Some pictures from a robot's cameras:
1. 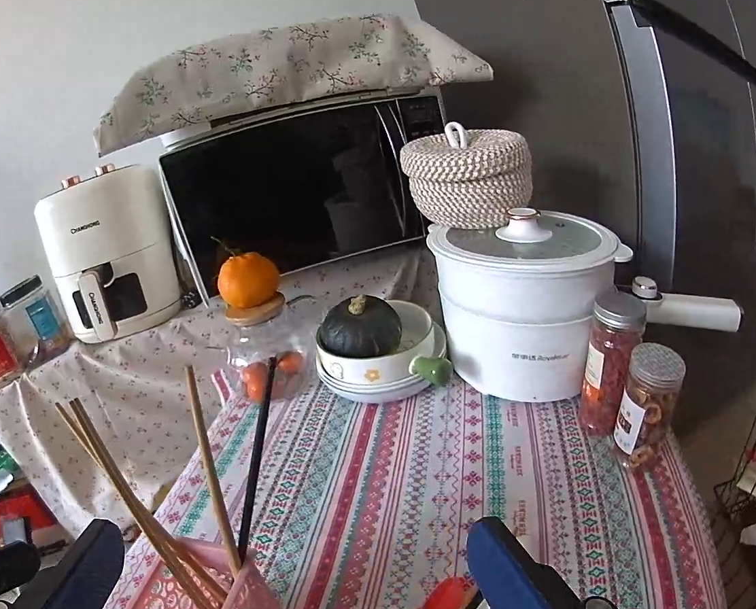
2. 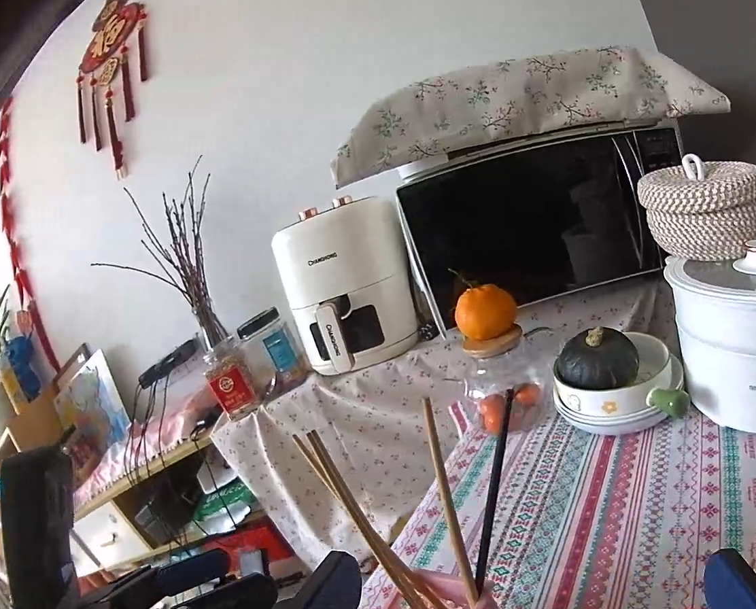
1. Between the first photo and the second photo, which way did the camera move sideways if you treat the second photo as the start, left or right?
right
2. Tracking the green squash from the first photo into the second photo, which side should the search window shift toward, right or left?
right
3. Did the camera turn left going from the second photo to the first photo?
no
